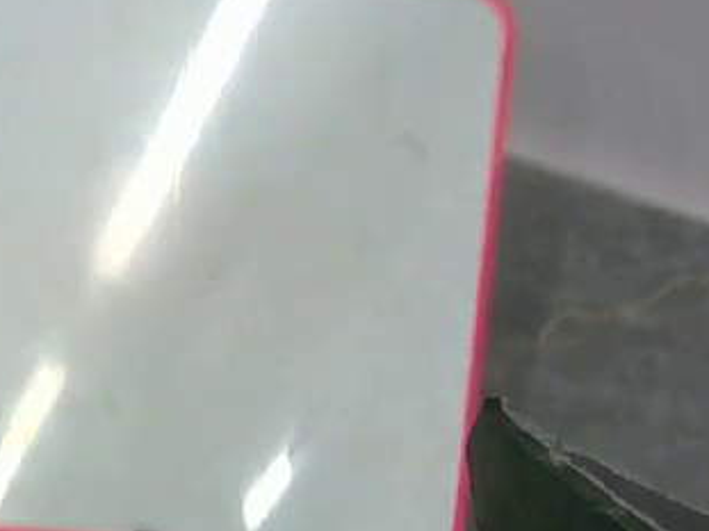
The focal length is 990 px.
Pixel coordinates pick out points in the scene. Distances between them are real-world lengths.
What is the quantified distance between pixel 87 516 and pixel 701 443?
373 mm

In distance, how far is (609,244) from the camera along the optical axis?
729 mm

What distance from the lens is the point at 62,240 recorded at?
0.471 m

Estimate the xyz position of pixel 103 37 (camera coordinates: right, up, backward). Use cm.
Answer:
(-12.4, 11.2, -47.8)

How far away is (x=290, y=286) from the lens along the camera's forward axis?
490mm

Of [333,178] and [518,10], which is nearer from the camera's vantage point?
[333,178]

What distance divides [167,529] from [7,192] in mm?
185

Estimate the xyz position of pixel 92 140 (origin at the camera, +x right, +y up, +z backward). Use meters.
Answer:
(-0.129, 0.062, -0.475)

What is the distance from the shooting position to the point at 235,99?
48.6 cm

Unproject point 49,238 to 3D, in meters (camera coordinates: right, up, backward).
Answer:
(-0.151, 0.014, -0.470)

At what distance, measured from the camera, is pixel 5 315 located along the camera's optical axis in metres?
0.465

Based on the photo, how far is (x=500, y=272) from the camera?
0.689 metres

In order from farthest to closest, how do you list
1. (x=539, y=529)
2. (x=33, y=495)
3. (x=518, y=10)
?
(x=518, y=10) > (x=33, y=495) > (x=539, y=529)

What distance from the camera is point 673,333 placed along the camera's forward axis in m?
0.685

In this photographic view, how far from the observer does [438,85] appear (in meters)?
0.507

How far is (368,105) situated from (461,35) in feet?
0.193

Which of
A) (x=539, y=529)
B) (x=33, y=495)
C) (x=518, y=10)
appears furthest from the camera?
(x=518, y=10)

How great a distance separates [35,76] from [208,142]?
0.092 meters

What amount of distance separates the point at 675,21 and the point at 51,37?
1.395ft

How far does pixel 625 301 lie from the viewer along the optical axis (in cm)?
69.5

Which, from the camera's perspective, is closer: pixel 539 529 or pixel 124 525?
pixel 539 529

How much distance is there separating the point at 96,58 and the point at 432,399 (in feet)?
0.780
